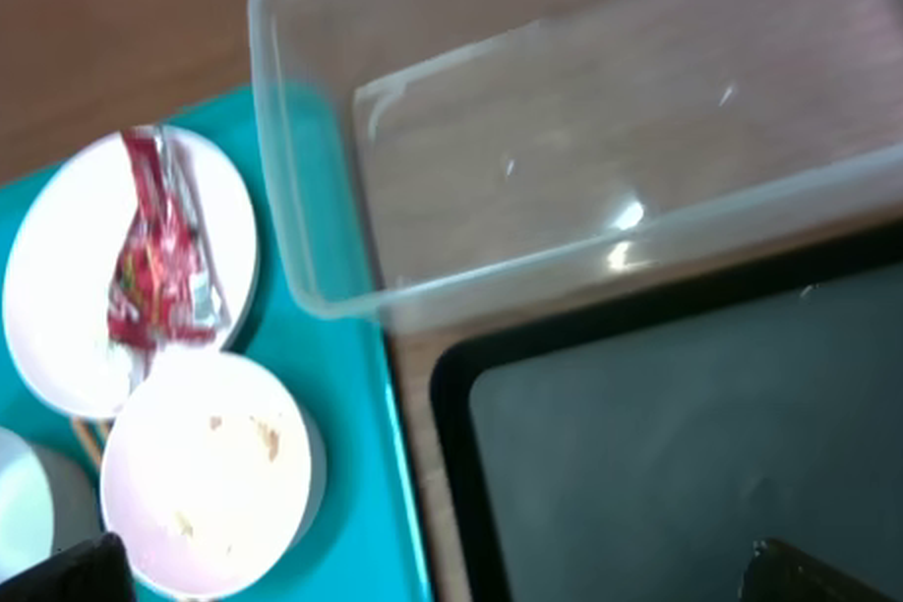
Query: Along the approach direction, how far is the black tray located at 754,457 past the fingertips? (Unit: mm) Format: JSON
Result: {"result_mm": 172}
Query: Find the left/right offset of the black tray located at 754,457 relative to the tips of the gripper. (Unit: mm) Format: JSON Count right as positive.
Result: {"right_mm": 147}
